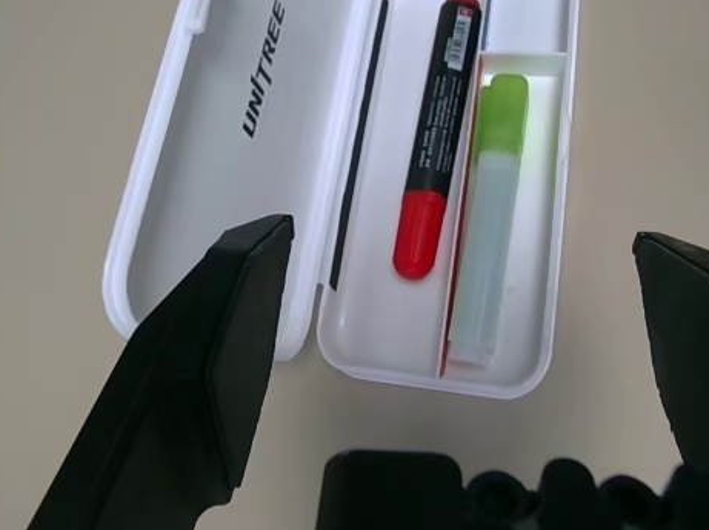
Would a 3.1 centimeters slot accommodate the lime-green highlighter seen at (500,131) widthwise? Yes.
